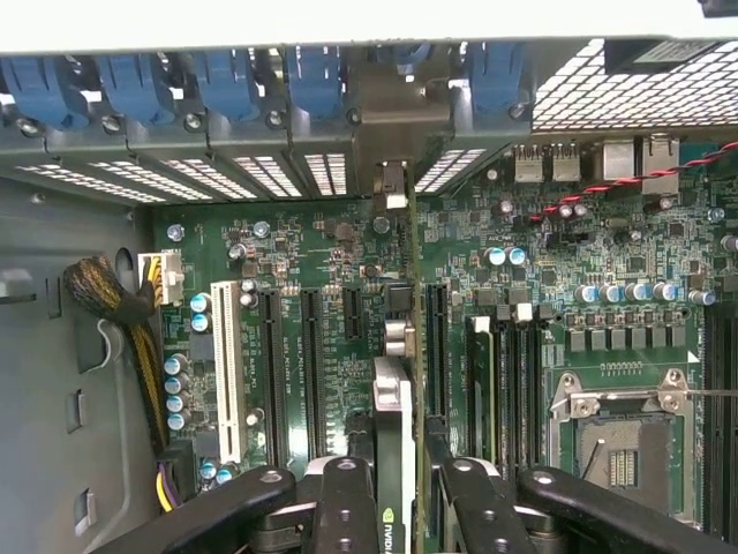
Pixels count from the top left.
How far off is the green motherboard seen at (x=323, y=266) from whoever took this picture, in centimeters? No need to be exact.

Around 22 centimeters

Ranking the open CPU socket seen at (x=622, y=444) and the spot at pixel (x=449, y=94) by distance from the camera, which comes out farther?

The open CPU socket seen at (x=622, y=444)

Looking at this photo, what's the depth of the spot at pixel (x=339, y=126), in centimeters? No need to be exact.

Around 12 centimeters

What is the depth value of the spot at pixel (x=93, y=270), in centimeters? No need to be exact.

Around 16 centimeters

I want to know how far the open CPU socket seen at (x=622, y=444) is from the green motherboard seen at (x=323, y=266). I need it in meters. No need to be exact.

Around 0.18 meters

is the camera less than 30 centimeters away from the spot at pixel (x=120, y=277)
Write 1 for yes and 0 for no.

1

